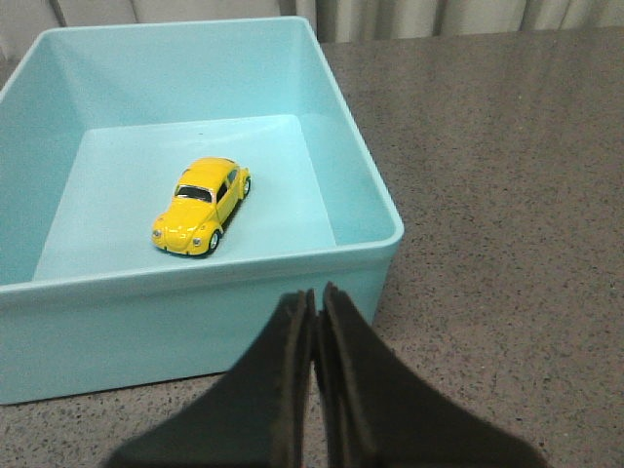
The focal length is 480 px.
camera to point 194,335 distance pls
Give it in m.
0.256 metres

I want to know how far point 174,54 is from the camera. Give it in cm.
46.2 centimetres

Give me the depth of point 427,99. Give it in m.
0.568 metres

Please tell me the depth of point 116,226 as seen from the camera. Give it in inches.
15.3 inches

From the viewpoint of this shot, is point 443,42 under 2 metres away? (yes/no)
Yes

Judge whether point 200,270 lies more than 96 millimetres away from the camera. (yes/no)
Yes

